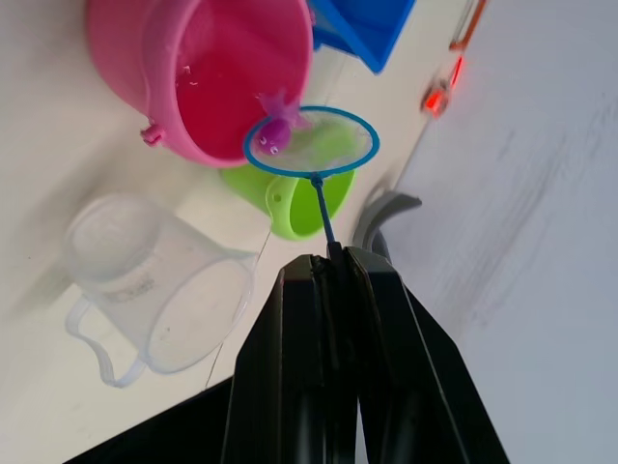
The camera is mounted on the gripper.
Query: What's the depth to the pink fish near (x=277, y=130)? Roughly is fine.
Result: The camera is 20cm from the pink fish near (x=277, y=130).
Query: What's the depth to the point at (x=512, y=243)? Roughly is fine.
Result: The camera is 69cm from the point at (x=512, y=243).
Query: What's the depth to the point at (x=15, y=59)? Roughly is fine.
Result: The camera is 18cm from the point at (x=15, y=59).
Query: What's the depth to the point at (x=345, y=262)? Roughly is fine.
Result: The camera is 9cm from the point at (x=345, y=262).
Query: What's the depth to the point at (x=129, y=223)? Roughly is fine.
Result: The camera is 25cm from the point at (x=129, y=223).
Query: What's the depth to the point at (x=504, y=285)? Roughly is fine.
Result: The camera is 70cm from the point at (x=504, y=285).
